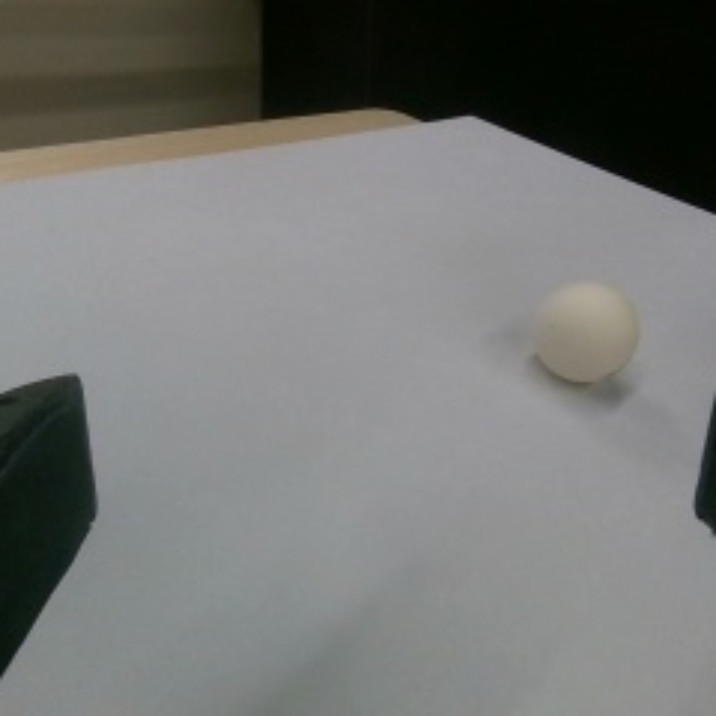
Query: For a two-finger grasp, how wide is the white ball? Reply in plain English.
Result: The white ball is roughly 1.4 in across.
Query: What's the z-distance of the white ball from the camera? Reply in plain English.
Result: The camera depth at the white ball is 9.5 in.
